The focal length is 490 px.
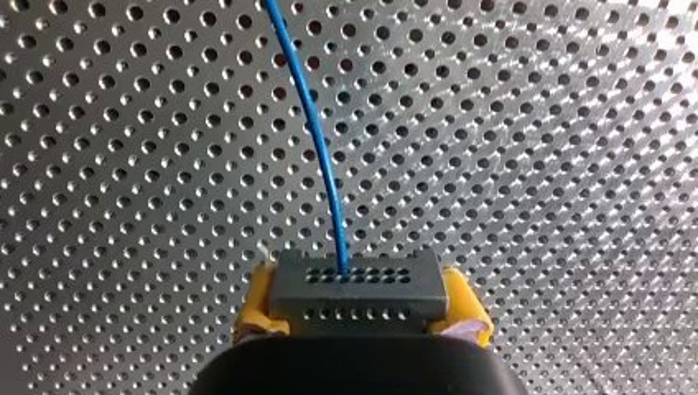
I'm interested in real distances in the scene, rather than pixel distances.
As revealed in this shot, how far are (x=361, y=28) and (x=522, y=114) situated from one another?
12.2 cm

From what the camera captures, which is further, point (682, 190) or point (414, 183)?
point (682, 190)

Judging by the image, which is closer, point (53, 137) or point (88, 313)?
point (53, 137)

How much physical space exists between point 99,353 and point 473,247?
0.993 ft

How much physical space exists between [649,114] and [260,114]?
26.0 cm

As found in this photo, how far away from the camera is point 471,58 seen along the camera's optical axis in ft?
1.01

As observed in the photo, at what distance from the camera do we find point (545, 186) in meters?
0.36

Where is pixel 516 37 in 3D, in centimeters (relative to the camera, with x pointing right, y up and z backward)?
(10.1, 10.6, -30.4)

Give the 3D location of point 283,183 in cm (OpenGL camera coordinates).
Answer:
(-4.6, 1.9, -33.6)

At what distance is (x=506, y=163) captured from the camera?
349 mm

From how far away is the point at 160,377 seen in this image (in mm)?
409

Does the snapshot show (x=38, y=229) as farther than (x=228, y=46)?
Yes

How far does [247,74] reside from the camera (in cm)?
29.9

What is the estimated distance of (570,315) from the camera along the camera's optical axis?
16.42 inches

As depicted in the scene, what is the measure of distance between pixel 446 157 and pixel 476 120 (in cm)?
3.0

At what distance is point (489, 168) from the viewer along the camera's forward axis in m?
0.34

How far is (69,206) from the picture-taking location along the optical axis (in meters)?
0.33

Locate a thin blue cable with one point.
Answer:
[316,124]

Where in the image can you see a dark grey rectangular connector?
[359, 283]
